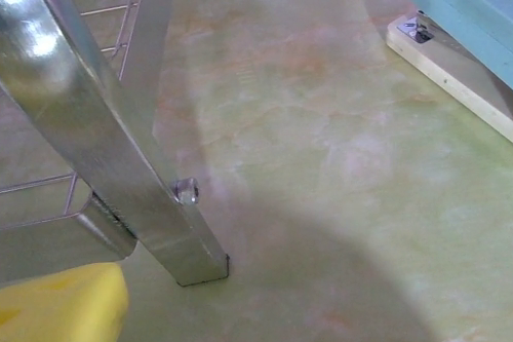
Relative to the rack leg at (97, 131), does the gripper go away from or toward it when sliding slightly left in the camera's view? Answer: Toward
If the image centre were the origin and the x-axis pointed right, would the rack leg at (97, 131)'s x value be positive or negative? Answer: Negative
